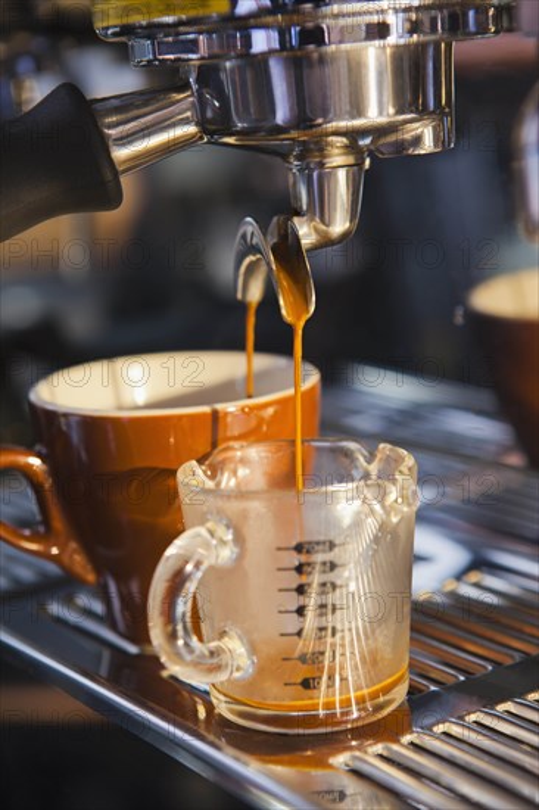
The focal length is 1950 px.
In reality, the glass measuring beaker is 6.0cm wide.
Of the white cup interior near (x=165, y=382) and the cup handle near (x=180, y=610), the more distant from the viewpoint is the white cup interior.
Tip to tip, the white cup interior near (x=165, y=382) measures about 8.3cm.
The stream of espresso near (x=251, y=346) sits 54.7cm from the camera.
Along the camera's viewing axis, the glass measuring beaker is 46.4cm out.
